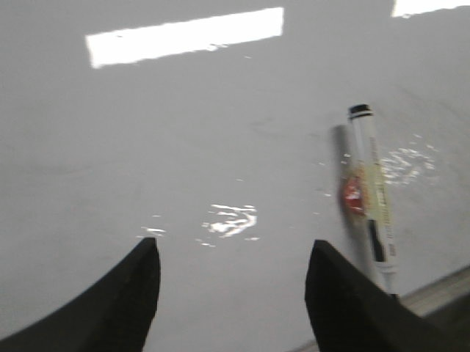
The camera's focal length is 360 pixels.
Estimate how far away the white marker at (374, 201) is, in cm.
24.0
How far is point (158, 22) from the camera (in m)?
0.243
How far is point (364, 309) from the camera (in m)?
0.076
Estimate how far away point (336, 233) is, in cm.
25.9
